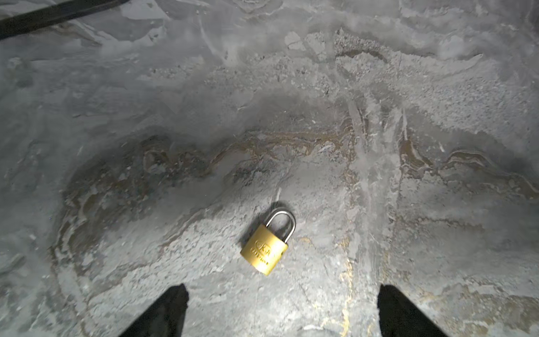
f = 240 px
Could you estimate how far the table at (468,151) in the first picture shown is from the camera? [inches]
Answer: Around 7.0 in
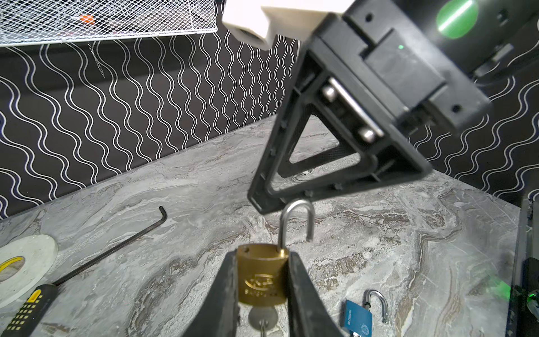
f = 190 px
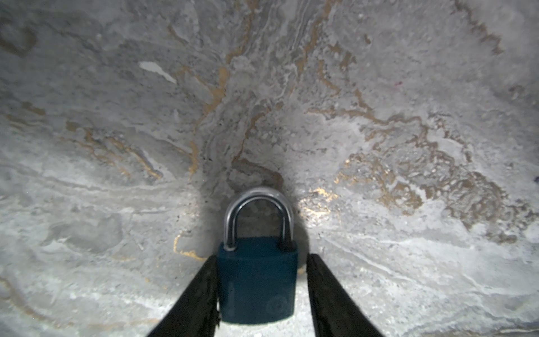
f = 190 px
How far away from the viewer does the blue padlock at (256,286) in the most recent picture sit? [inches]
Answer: Around 3.3 in
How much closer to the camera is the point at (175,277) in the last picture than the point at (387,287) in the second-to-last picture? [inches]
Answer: 8.4 in
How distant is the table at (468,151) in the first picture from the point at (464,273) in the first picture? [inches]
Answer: Around 3.5 in
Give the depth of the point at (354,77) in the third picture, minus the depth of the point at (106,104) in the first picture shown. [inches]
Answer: -3.5 in
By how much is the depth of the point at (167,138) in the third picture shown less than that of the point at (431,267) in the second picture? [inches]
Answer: 9.9 in
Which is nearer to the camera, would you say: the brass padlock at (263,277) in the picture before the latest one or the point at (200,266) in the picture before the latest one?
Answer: The brass padlock at (263,277) in the picture before the latest one
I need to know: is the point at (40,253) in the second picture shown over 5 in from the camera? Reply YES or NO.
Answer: YES
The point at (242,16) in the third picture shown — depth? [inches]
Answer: Around 2.9 in
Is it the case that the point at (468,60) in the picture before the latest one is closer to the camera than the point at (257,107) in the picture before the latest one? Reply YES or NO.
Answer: YES
